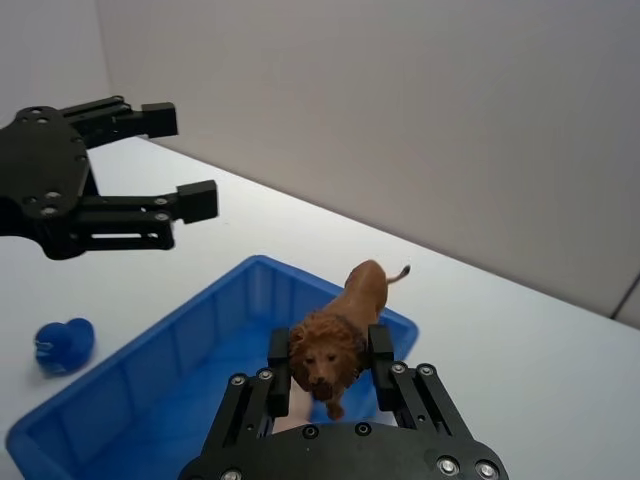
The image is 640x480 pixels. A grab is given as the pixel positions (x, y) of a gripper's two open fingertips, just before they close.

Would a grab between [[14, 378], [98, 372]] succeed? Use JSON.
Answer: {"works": false, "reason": "slips"}

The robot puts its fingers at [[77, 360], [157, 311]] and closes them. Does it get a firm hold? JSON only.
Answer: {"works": false, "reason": "finger_hits_object"}

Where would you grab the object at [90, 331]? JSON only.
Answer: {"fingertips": [[17, 377], [113, 324]]}

